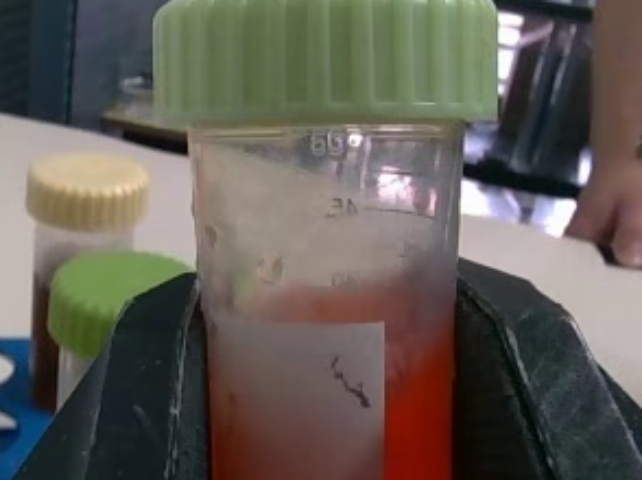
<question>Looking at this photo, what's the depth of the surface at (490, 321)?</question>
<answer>79 mm</answer>
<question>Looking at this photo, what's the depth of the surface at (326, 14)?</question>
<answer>71 mm</answer>
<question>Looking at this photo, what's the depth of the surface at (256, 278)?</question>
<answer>79 mm</answer>
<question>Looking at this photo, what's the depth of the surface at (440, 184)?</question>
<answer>80 mm</answer>
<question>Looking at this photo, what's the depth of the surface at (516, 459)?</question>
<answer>68 mm</answer>
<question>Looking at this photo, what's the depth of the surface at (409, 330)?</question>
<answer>80 mm</answer>
